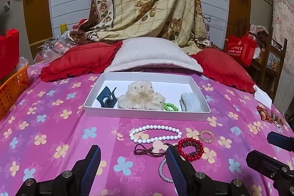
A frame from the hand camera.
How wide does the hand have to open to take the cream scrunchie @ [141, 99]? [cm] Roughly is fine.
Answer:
11
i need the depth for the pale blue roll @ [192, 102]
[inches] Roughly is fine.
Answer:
13
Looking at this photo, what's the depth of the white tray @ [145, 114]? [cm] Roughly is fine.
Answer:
34
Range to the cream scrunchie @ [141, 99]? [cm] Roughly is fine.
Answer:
37
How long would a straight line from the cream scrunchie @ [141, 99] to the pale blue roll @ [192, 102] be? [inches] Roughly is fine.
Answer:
5
